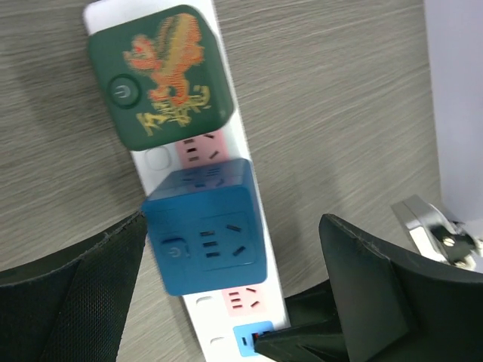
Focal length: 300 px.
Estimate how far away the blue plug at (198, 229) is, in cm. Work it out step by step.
Real span ≈ 5.7 cm
Opposite edges: (150, 238), (260, 219)
Span in the image = sqrt((260 - 150)^2 + (238 - 219)^2) = 112 px
Depth = focal length * real span / span in the image = 300 * 5.7 / 112 = 15.3 cm
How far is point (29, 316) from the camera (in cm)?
6.4
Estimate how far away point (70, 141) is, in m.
0.203
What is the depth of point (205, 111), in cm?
14.2
